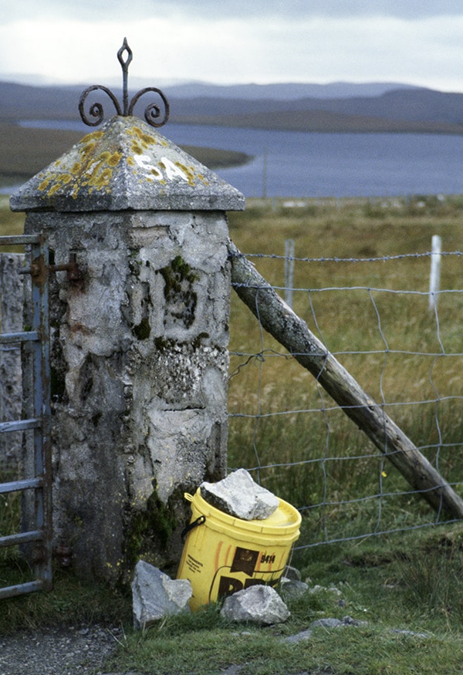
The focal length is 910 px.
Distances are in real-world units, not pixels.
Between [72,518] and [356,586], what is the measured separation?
4.66 feet

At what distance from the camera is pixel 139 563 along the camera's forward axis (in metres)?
3.85

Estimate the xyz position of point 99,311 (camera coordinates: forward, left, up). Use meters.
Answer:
(3.95, 0.58, 0.11)

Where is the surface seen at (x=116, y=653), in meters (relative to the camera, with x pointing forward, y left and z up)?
(3.61, 0.45, -1.24)

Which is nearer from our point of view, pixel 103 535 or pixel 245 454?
pixel 103 535

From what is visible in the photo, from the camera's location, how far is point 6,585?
4124 mm

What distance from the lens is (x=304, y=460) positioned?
5.67 meters

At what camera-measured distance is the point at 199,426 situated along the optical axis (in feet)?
13.7

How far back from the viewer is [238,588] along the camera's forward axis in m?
3.92

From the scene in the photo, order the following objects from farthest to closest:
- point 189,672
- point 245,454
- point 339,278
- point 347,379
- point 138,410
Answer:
point 339,278, point 245,454, point 347,379, point 138,410, point 189,672

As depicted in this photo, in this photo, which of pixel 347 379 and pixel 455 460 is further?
pixel 455 460

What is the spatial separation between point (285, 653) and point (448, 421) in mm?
3343

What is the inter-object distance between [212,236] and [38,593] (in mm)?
1771

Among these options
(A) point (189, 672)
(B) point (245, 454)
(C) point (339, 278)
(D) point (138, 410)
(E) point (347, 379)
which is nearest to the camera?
(A) point (189, 672)

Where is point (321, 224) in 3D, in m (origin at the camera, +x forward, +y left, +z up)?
(31.87, -3.14, 3.97)

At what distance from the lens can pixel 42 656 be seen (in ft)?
12.0

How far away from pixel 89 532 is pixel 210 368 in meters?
0.91

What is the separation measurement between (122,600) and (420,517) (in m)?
2.15

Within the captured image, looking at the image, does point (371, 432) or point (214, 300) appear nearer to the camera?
point (214, 300)

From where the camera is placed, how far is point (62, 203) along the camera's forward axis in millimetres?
3942

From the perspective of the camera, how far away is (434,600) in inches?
162

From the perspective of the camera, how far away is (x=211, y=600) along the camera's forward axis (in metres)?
3.90

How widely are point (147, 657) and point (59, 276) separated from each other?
5.41 feet
